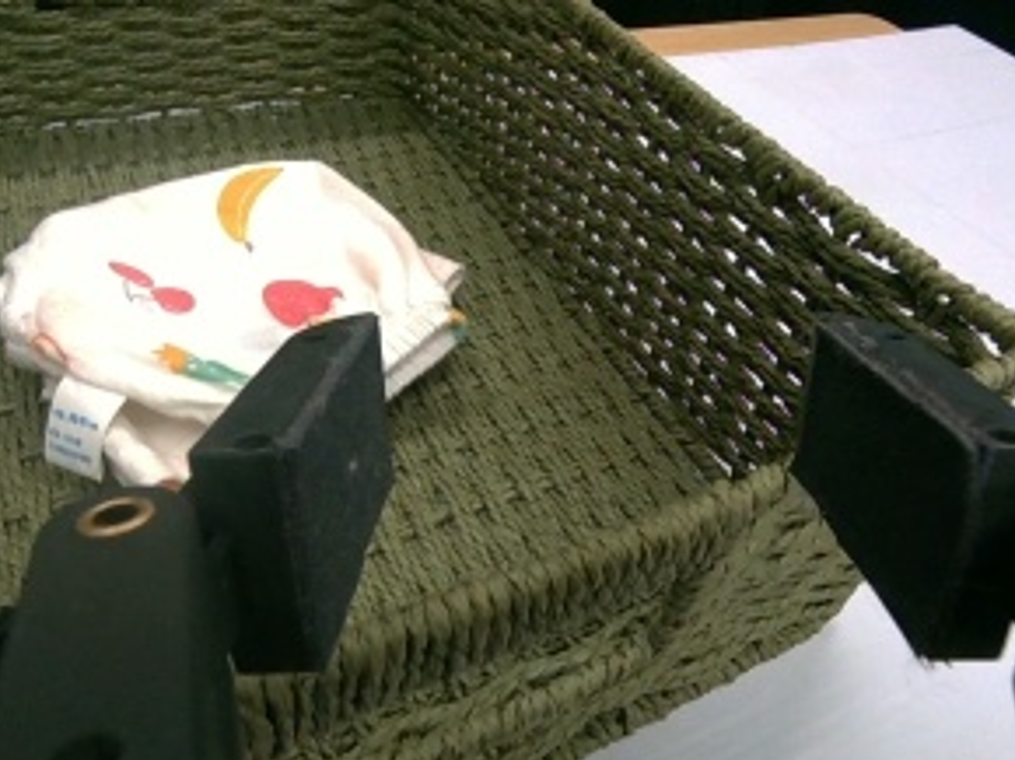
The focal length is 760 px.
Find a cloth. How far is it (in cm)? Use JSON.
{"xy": [162, 281], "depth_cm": 27.8}
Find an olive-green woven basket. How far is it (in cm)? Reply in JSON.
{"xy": [603, 562], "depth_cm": 12.0}
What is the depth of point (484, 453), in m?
0.266
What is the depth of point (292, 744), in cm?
10.7
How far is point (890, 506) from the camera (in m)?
0.091
